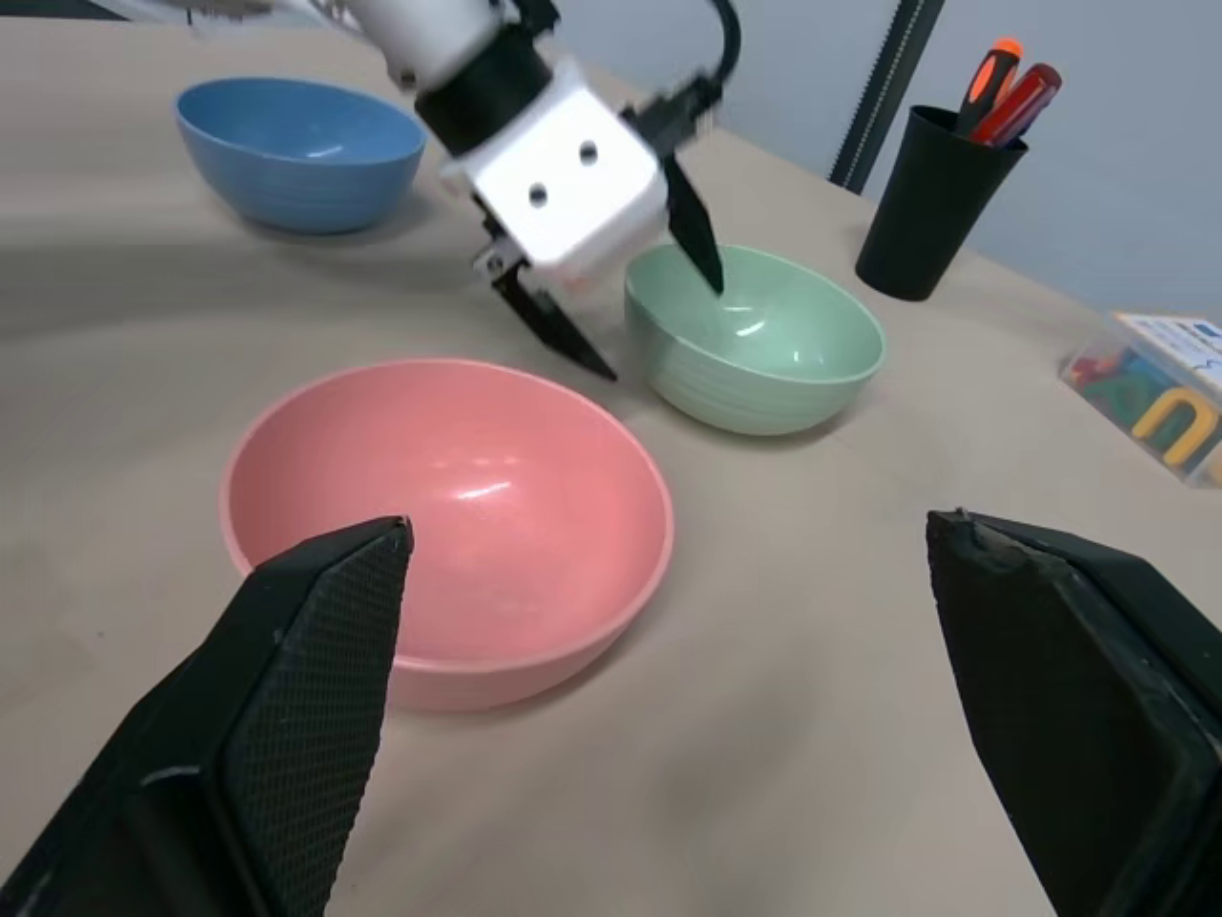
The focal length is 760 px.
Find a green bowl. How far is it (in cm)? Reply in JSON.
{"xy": [753, 342], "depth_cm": 40.2}
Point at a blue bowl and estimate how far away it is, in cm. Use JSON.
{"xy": [291, 172], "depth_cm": 37.3}
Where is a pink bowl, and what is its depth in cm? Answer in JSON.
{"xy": [537, 505], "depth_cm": 28.3}
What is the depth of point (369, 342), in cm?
35.7
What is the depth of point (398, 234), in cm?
44.7
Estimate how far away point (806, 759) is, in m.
0.238
